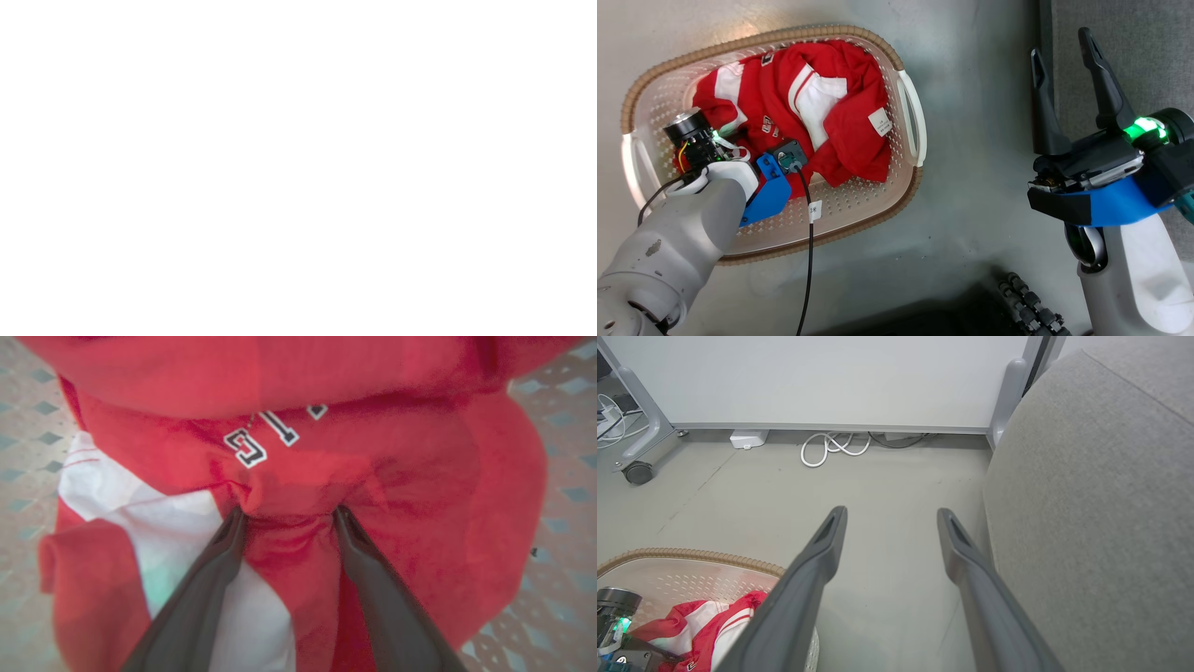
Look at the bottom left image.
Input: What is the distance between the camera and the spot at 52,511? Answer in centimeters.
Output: Estimated at 10.8 centimeters.
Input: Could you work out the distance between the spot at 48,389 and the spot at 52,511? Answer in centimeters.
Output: Best guess: 5.8 centimeters.
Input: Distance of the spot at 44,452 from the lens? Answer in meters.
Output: I'd estimate 0.102 meters.
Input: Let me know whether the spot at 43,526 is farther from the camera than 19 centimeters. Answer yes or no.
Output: No
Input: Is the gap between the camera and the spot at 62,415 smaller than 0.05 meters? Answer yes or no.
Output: No
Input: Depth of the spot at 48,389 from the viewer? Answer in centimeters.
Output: 9.7 centimeters.
